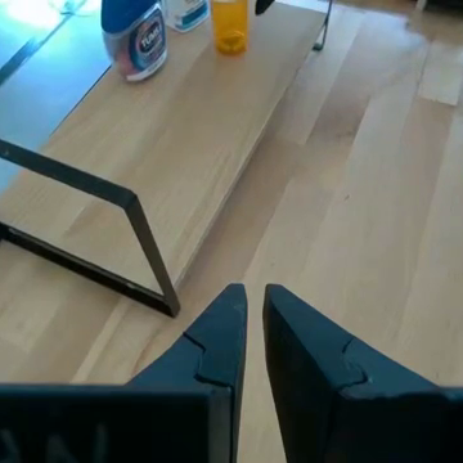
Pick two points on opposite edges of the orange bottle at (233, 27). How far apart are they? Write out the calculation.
Real span: about 4.0 cm
Opposite edges: (212, 27), (247, 27)
Span in the image = 247 - 212 = 35 px
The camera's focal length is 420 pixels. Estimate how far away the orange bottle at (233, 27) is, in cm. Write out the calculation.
Distance from the camera = focal length * real span / span in the image = 420 * 4.0 / 35 = 48.0 cm
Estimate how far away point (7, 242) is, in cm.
42.9
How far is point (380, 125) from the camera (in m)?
0.484
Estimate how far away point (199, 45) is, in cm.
50.0
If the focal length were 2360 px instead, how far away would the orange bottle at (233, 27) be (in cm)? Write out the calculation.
Distance from the camera = focal length * real span / span in the image = 2360 * 4.0 / 35 = 269.7 cm
